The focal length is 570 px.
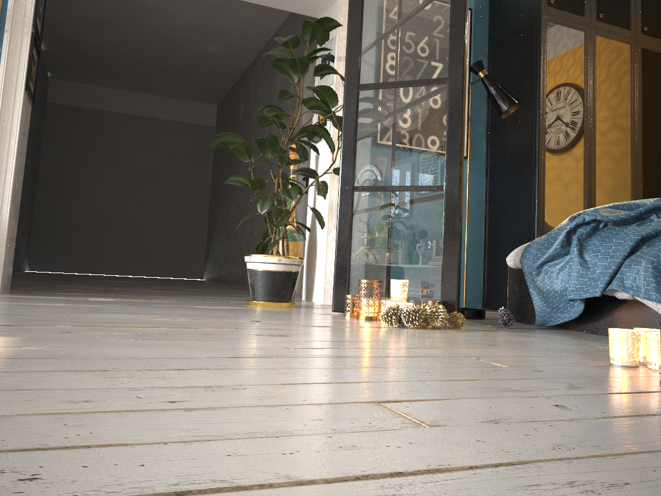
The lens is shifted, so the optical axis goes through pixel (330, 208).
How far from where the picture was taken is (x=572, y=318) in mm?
2622

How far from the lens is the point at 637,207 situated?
9.37 feet

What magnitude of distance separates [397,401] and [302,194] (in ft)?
8.22

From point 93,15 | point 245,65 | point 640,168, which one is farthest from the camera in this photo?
point 245,65

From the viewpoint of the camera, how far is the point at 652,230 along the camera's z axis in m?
2.41

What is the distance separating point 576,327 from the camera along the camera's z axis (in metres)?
2.69

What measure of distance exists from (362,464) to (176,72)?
329 inches

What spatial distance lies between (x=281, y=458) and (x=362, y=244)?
7.70 ft

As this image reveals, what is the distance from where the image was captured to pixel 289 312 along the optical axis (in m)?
2.94

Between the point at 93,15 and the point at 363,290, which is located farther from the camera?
the point at 93,15

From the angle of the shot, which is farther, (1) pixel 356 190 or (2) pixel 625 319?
(1) pixel 356 190

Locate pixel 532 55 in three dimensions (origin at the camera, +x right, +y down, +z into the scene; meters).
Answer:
(1.48, -1.13, 4.19)

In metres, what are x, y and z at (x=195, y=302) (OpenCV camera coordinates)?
(-0.78, 0.54, 3.30)

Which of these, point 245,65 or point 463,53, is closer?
point 463,53

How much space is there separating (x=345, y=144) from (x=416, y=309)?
108 cm

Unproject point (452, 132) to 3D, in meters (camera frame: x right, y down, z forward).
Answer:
(0.61, -0.38, 2.85)

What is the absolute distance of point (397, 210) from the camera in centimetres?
291

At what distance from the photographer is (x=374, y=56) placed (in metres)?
3.07

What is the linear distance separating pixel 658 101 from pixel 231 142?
3.38m

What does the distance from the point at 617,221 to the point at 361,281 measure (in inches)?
46.7

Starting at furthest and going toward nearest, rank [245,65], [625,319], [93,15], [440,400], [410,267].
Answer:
[245,65] > [93,15] > [410,267] > [625,319] > [440,400]

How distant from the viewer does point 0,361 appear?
44.0 inches

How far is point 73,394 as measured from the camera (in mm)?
871
